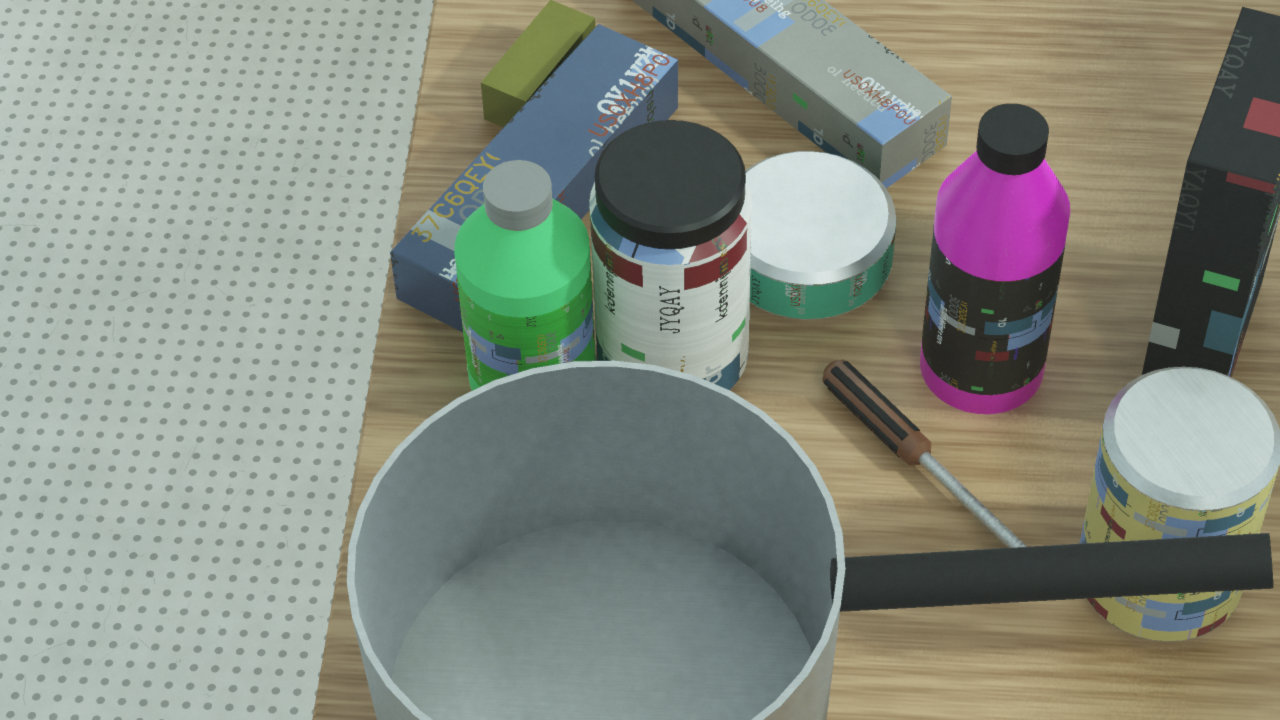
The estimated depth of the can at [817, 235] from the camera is 1.28 m.
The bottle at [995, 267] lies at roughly 1.18 m from the camera.
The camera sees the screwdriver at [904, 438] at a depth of 1.23 m.
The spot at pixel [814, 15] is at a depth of 1.37 m.
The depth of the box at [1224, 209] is 1.14 m.
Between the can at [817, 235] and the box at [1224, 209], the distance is 0.22 m.
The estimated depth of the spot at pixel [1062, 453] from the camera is 1.25 m.
